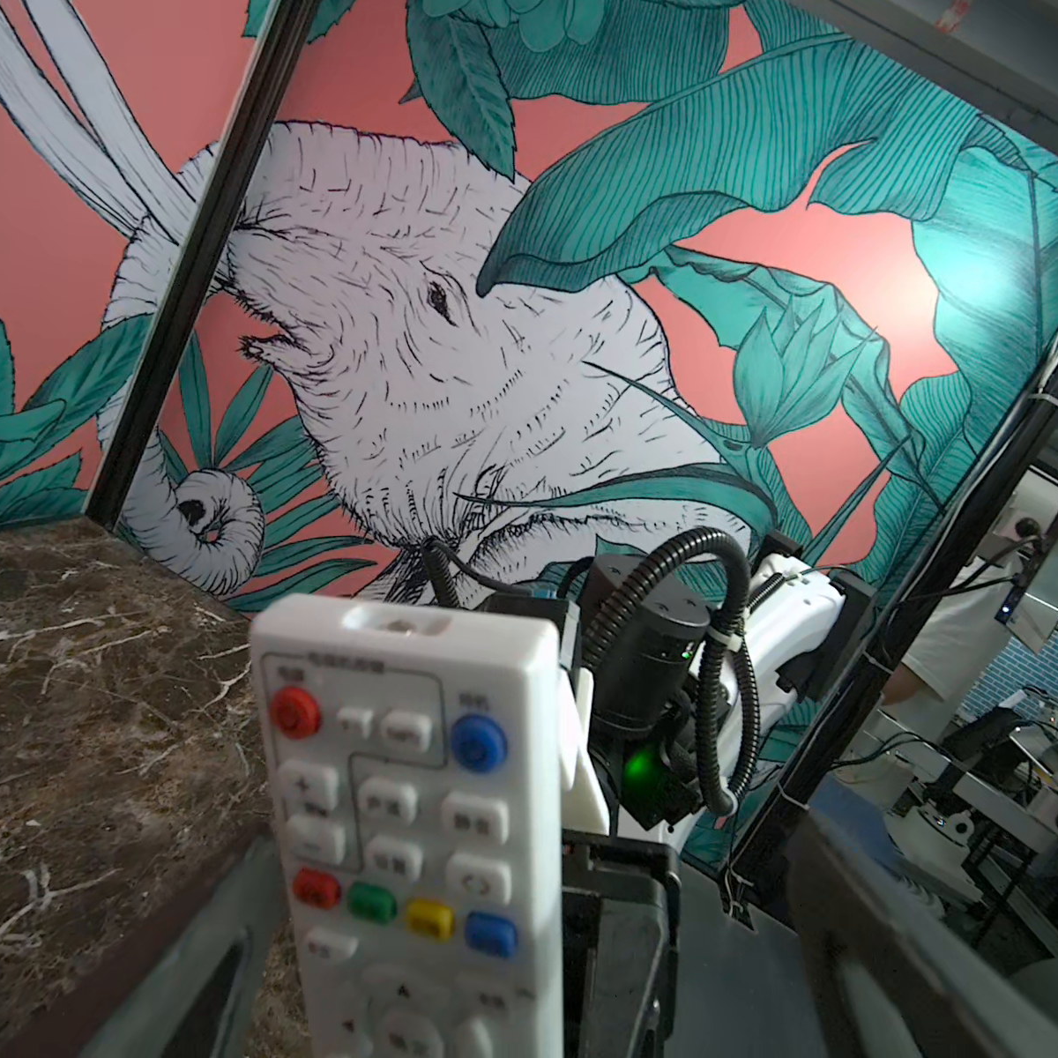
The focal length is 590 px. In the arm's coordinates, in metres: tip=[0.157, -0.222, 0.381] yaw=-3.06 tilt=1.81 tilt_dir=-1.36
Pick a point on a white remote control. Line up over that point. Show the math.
White remote control: at (409, 707)
Spot straight below the gripper: (524, 854)
Error right in the picture ≈ -0.027 m
Error up in the picture ≈ 0.000 m
Picture right, in the arm's axes = (cos(yaw), sin(yaw)) = (cos(-3.06), sin(-3.06)) = (-0.997, -0.082)
Picture up, in the arm's axes = (-sin(yaw), cos(yaw)) = (0.082, -0.997)
Move = error right * picture right + error up * picture up = -0.027 * (-0.997, -0.082) + 0.000 * (0.082, -0.997) = (0.027, 0.002) m
Target = tip + move = (0.157, -0.222) + (0.027, 0.002) = (0.184, -0.220) m
Distance to move = sqrt(0.027^2 + 0.002^2) = 0.027 m
Already lined up (within 0.02 m)? 0.027 >= 0.02, so no
